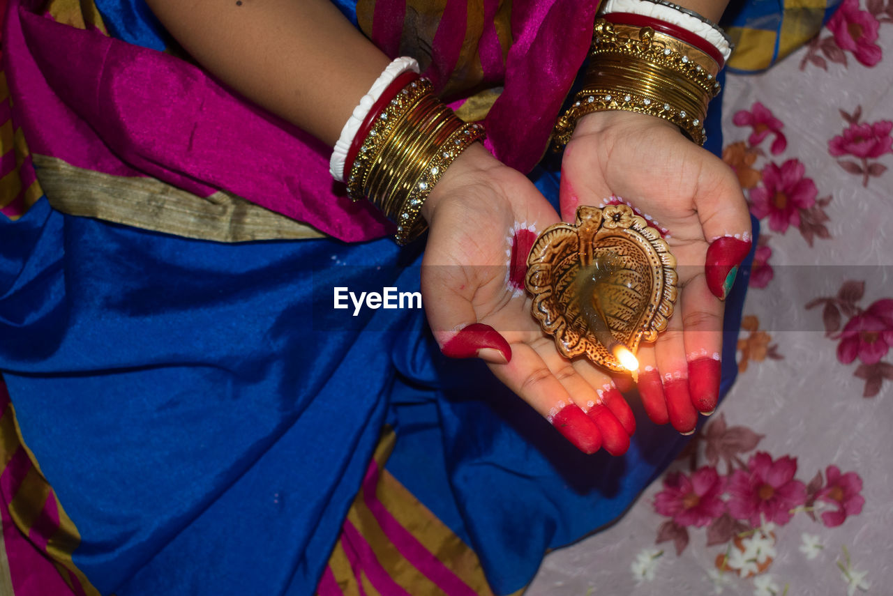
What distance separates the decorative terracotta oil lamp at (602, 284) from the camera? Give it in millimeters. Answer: 537 millimetres
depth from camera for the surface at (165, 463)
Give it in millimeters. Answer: 531 millimetres
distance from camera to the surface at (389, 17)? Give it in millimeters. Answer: 536 millimetres
